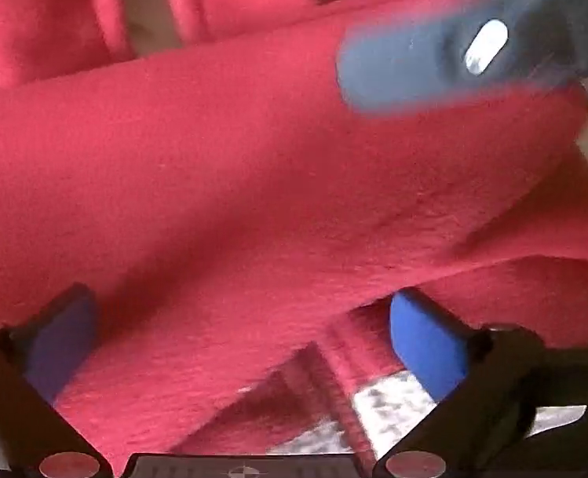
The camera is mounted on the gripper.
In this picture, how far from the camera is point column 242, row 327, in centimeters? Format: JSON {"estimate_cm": 16.9}
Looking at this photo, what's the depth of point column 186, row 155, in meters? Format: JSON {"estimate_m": 0.176}
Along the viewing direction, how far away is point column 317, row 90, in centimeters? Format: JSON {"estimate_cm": 18.8}
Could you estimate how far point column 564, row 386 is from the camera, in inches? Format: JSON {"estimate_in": 3.6}
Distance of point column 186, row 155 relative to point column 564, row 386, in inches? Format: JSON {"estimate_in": 5.0}
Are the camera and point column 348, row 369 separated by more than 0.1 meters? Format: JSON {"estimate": true}
